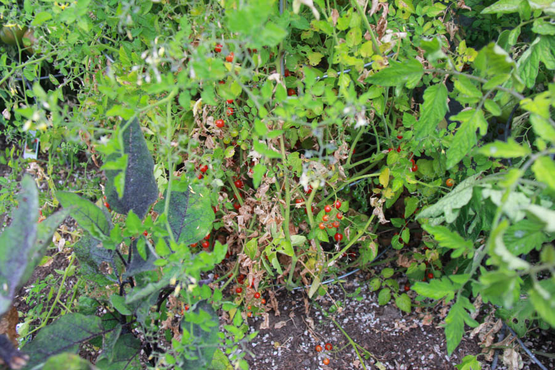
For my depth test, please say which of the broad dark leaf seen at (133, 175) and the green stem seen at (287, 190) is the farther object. green stem
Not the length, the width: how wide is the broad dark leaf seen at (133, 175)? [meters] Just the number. 0.075
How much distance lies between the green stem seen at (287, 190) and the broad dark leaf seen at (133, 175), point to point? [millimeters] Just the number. 304
